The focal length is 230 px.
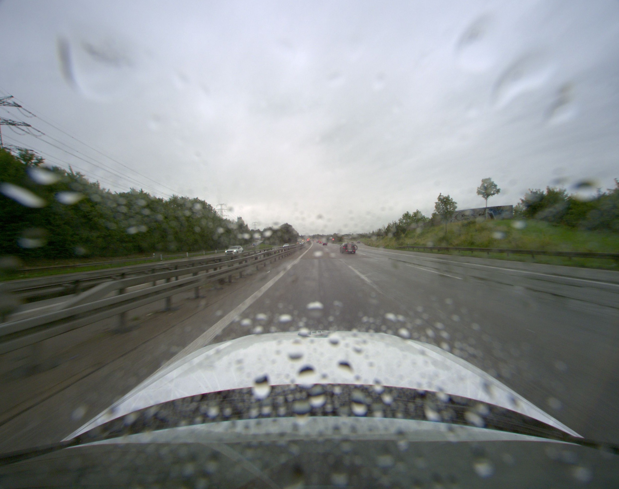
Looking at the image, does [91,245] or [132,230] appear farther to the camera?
[132,230]

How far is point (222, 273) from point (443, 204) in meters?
30.9

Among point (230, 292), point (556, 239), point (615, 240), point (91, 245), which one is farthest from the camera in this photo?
point (91, 245)

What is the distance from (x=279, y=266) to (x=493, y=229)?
26.3 metres

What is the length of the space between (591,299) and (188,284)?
988cm

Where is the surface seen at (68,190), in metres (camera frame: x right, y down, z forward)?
(-30.45, -6.43, 28.78)

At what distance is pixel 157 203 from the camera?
48.5 meters

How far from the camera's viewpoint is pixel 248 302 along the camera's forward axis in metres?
5.83

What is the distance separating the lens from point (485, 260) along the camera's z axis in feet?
49.7

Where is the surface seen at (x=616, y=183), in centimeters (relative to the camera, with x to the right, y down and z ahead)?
(3039, -593, 2326)

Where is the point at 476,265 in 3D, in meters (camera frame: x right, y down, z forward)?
(9.08, 1.22, 12.95)

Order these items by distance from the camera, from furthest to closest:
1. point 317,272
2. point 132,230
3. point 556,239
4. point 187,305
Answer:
1. point 132,230
2. point 556,239
3. point 317,272
4. point 187,305

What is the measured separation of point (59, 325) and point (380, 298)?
19.3 feet

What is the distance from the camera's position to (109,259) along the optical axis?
31990 mm

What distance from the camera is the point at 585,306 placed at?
4963 mm

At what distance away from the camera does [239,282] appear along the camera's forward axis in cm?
913

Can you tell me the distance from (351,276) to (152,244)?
4563cm

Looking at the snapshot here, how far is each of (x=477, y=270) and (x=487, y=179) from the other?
98.7 ft

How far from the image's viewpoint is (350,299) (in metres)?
5.95

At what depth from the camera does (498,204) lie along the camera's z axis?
36.4 m

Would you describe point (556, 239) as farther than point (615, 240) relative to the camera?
Yes

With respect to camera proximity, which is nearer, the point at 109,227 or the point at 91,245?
the point at 91,245

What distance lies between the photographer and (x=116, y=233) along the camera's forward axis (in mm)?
32407
